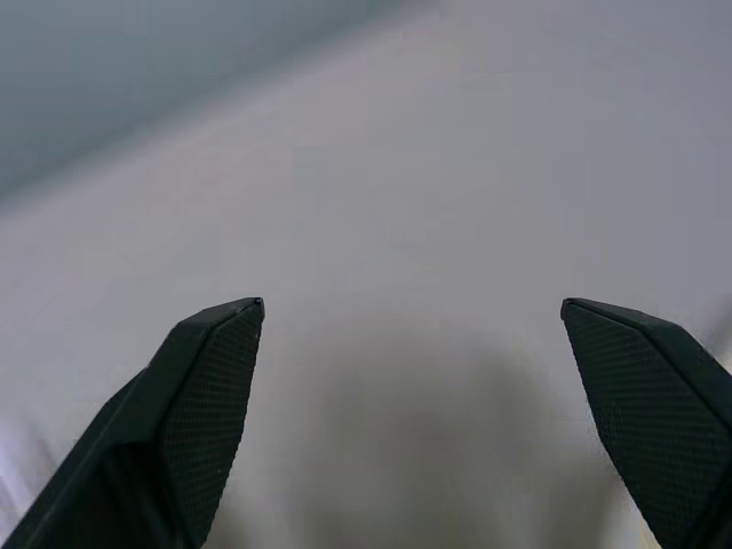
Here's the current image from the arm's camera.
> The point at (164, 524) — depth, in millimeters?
Around 62 mm
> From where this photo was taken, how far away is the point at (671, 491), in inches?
Around 2.6 in
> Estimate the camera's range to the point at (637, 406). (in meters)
Around 0.075 m
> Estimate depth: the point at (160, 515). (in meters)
Around 0.062 m
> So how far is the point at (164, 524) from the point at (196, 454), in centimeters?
Around 1.0 cm
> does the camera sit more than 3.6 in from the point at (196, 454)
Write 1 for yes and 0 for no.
0
